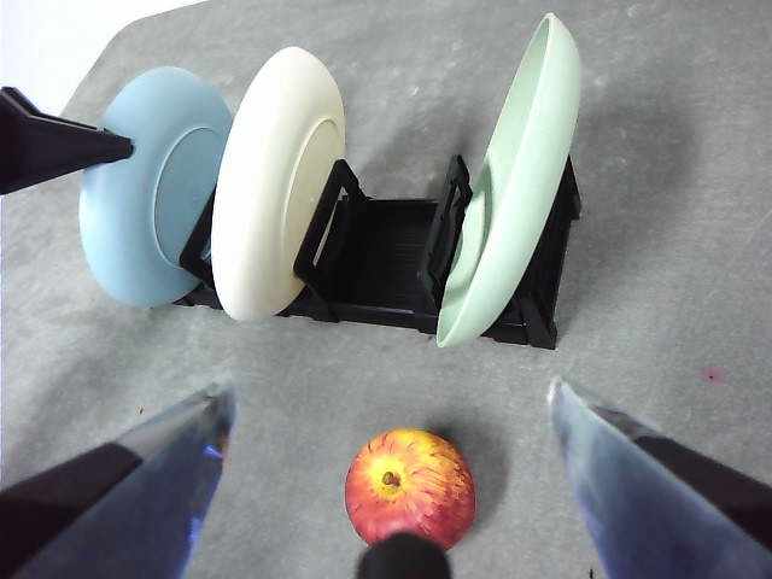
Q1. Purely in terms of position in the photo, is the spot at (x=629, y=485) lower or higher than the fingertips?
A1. lower

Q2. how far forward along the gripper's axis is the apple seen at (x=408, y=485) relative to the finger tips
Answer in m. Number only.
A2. 0.123

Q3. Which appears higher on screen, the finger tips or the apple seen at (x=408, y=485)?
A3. the finger tips

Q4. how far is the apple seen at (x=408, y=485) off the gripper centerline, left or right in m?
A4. right: 0.007

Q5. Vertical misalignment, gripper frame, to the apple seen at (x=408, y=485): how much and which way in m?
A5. down: 0.136

